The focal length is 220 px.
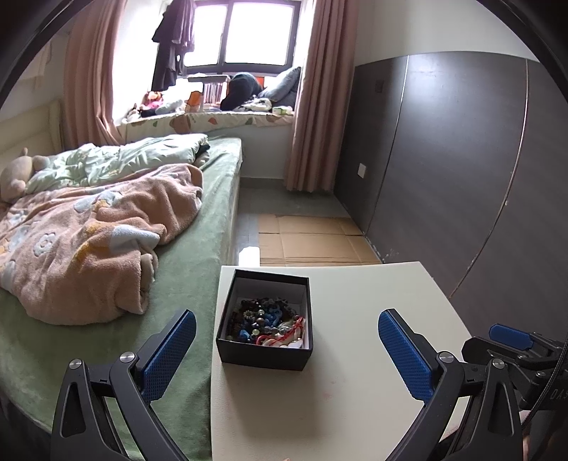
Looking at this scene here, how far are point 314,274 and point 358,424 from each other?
0.263 metres

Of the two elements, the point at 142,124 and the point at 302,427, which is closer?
the point at 302,427

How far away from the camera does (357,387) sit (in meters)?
0.225

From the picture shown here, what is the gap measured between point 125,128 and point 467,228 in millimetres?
2309

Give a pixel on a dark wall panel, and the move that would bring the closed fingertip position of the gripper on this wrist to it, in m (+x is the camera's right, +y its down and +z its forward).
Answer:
[461,177], offset (0.655, -0.294, 0.456)

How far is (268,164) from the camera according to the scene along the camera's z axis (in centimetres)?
170.7

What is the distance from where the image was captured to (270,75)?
192.4cm

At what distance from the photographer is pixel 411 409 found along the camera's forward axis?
0.623 ft

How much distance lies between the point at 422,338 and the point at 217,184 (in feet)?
2.360

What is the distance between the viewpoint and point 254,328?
24.5 cm

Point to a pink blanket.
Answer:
[89,240]

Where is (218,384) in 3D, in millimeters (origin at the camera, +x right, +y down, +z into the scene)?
(-79, 161, 211)

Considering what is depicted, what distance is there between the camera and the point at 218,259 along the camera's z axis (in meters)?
0.413

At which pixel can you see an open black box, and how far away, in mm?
(265, 352), 212 mm

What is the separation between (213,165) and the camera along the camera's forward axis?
0.859m

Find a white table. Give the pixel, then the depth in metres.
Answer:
(355,390), 0.220 metres

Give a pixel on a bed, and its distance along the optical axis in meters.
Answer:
(191, 270), 0.361 meters

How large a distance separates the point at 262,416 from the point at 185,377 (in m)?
0.103

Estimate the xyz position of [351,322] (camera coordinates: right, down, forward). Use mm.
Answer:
(100, 116, 311)

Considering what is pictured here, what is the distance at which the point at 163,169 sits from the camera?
1.982 ft

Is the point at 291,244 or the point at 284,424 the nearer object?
the point at 284,424

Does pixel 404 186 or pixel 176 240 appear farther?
pixel 404 186
